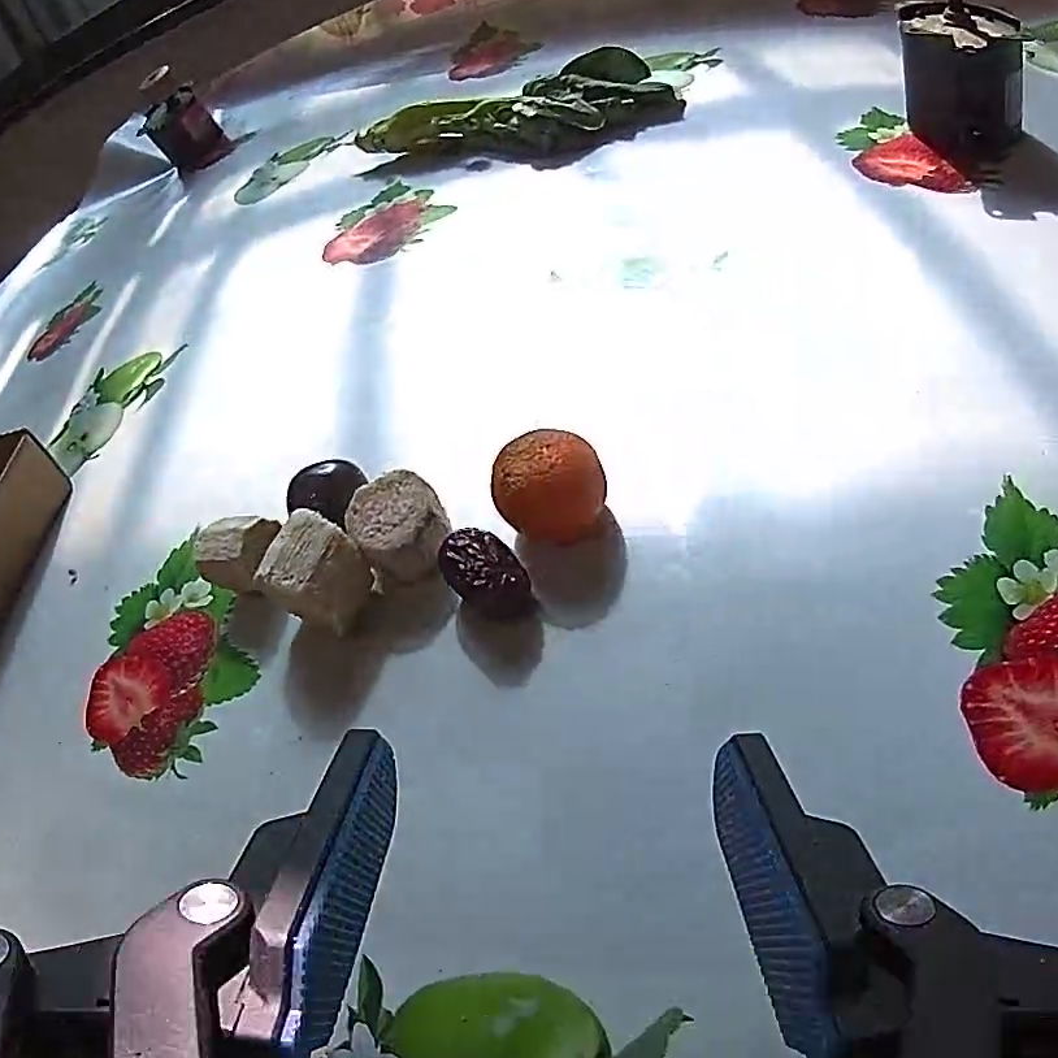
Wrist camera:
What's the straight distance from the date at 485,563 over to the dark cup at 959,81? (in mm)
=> approx 289 millimeters
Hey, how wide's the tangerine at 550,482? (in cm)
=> roughly 3.1 centimeters
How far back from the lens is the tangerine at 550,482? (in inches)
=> It's 8.2 inches away.
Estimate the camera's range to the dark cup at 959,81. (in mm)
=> Roughly 269 millimeters from the viewpoint.
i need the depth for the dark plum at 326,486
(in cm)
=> The depth is 23.8 centimeters.
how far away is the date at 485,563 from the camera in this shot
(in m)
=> About 0.204 meters from the camera.
